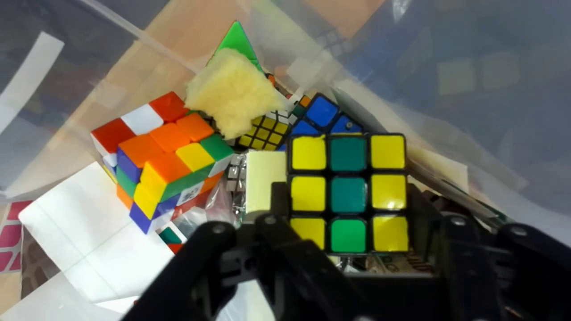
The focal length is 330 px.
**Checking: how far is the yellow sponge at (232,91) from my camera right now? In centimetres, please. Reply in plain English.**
The depth is 18.6cm.

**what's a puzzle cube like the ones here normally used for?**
It's a toy you twist to line up the colours on each face.

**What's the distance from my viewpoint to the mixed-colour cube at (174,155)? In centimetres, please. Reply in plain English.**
Roughly 18.7cm from the viewpoint.

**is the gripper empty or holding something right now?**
holding something

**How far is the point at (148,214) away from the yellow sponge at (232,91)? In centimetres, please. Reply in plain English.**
Around 8.8cm, point to point.

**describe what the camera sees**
A black gripper holds a puzzle cube with yellow and green squares above a clear plastic container of other puzzle cubes, a pale yellow sponge-like piece and some white items.

